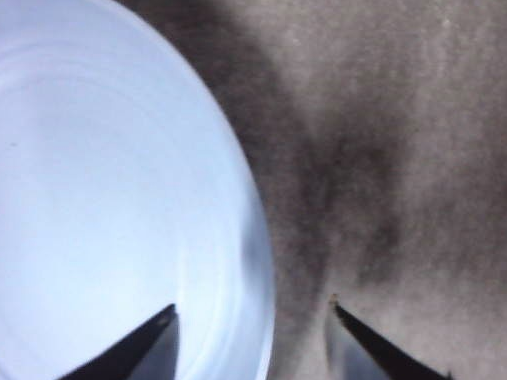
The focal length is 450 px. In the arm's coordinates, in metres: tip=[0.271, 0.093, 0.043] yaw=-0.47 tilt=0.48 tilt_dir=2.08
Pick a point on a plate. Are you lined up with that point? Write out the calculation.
Plate: at (95, 202)
Where the gripper would land: (275, 321)
Gap right in the image ~ -0.077 m
Gap up in the image ~ 0.034 m
Image right, in the arm's axes = (cos(yaw), sin(yaw)) = (cos(-0.47), sin(-0.47)) = (0.892, -0.453)
Image up, in the arm's axes = (-sin(yaw), cos(yaw)) = (0.453, 0.892)
Move = gap right * image right + gap up * image up = -0.077 * (0.892, -0.453) + 0.034 * (0.453, 0.892) = (-0.053, 0.065) m
New position = tip + move = (0.271, 0.093) + (-0.053, 0.065) = (0.218, 0.158) m
Length of the move = sqrt((-0.053)**2 + 0.065**2) = 0.084 m
Lined up (within 0.02 m)? 0.084 >= 0.02, so no
